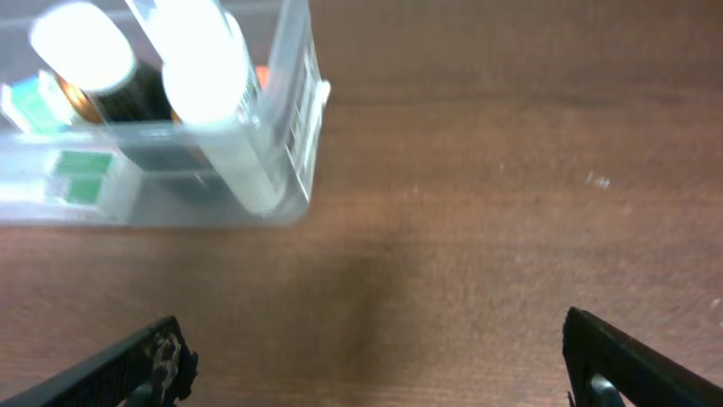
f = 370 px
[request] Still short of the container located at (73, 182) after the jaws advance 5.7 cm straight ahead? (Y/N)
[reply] Y
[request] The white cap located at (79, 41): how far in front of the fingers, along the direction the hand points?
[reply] About 8.6 cm
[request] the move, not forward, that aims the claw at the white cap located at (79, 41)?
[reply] 11.2 cm left / 6.9 cm up
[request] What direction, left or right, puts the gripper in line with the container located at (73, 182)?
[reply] Left
